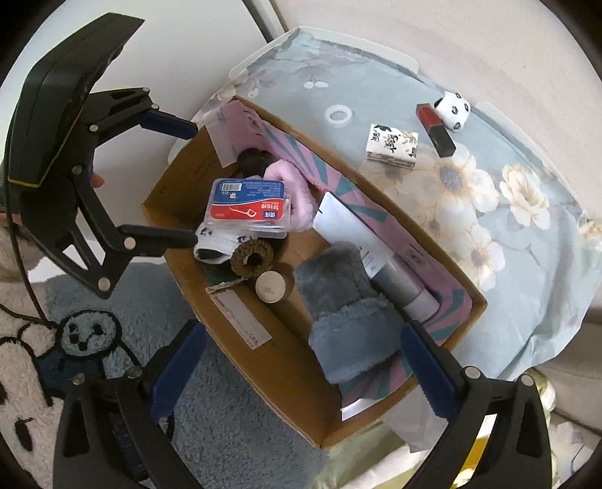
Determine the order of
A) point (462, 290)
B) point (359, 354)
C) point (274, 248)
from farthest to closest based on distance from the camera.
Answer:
point (274, 248) → point (359, 354) → point (462, 290)

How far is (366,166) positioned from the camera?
25.7 centimetres

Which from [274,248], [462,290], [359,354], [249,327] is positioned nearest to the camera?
[462,290]

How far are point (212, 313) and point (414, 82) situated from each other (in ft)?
1.349

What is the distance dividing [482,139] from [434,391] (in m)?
0.325

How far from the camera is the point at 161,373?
6.1 centimetres

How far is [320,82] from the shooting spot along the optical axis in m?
0.296

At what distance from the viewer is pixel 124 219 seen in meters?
0.382

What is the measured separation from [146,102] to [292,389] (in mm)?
269

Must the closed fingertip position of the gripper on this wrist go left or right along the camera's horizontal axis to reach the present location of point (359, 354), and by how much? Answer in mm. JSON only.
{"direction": "right", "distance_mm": 45}

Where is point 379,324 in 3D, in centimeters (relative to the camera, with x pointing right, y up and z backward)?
(6.4, -5.9, -17.7)

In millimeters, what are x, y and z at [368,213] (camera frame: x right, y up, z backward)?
(55, 32, -181)

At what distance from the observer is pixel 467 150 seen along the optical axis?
22.1cm

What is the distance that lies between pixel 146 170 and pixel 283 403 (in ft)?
1.479

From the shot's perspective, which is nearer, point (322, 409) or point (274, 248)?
point (322, 409)

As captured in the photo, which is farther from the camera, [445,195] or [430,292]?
[445,195]

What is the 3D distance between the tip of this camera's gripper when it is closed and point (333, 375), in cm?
7.8

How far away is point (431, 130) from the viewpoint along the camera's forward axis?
8.90 inches

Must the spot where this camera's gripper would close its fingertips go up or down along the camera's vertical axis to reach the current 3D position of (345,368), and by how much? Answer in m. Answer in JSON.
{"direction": "down", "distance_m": 0.055}

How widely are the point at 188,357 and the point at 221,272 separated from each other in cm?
15.2

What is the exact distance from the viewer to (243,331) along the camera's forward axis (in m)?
0.193

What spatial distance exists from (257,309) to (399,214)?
0.164 metres

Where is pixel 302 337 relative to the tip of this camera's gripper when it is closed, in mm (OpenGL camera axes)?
(1, -55, -109)

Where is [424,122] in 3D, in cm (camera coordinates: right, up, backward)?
(16.1, 17.0, -23.4)

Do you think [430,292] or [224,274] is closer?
[430,292]

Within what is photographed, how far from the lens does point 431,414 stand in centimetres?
18.7

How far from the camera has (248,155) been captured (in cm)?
25.8
